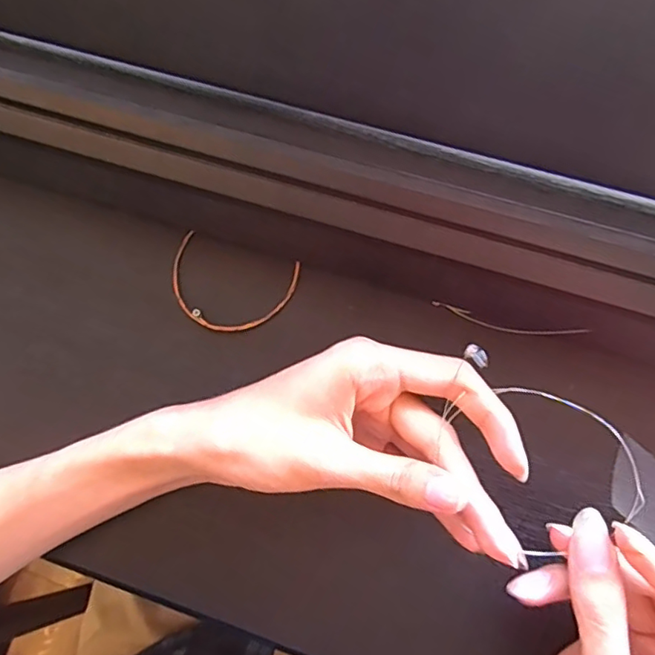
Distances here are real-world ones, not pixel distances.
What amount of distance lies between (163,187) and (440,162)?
147mm

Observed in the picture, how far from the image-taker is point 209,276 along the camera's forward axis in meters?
0.321

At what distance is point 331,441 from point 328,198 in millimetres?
113

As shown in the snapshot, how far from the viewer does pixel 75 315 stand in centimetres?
33.0

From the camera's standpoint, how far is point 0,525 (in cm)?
25.6

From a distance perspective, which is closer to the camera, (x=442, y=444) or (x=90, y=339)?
(x=442, y=444)

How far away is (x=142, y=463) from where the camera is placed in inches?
9.81

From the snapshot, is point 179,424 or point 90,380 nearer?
point 179,424

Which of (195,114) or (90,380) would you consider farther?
(90,380)

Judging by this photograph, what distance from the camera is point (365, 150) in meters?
0.265

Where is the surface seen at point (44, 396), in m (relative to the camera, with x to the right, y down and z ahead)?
(-0.170, 0.042, 0.333)

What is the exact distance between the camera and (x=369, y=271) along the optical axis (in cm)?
30.6

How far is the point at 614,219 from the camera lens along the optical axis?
0.814 feet

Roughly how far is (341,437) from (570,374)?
13.4cm

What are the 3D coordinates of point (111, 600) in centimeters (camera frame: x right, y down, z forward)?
(-18.0, 22.7, 46.4)

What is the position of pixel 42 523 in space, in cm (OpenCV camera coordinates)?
(-13.3, 9.2, 26.1)

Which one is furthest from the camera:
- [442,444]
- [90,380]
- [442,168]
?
[90,380]

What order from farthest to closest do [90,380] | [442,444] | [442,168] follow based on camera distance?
[90,380] > [442,168] > [442,444]

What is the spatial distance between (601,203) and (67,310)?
0.294 m

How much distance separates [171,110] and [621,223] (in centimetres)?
21.5

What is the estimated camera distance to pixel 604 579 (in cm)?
20.9

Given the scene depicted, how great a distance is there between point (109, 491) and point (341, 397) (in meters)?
0.117

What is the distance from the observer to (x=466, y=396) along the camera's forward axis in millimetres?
234
